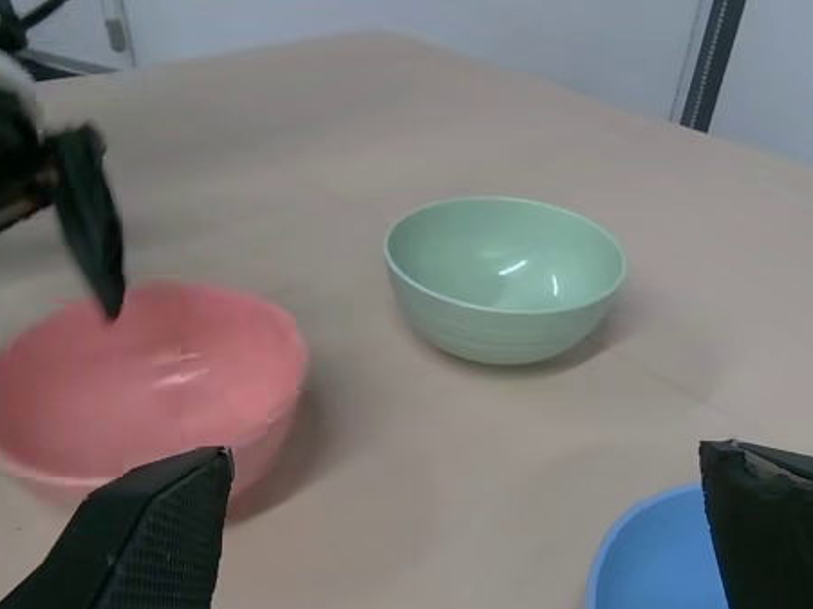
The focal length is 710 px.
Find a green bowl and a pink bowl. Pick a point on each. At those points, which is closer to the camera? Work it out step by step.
Green bowl: pixel (503, 281), depth ≈ 43.8 cm
Pink bowl: pixel (89, 398), depth ≈ 31.9 cm
Compare the depths: 31.9 < 43.8
Closer: pink bowl
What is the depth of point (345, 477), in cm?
31.4
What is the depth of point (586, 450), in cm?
33.8
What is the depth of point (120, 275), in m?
0.276
